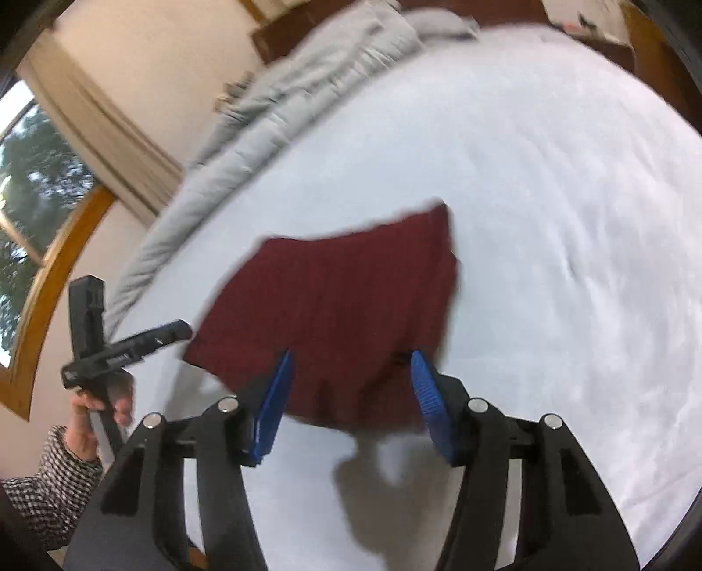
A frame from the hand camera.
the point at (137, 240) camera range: 1126mm
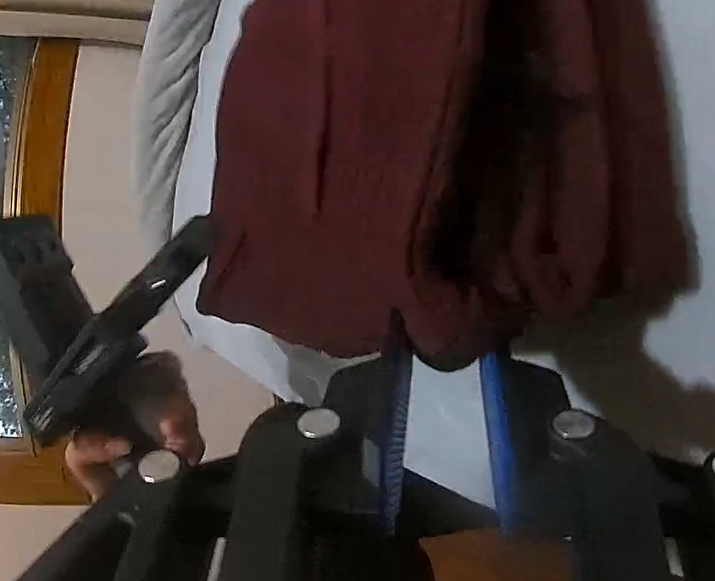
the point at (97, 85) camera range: 1346mm
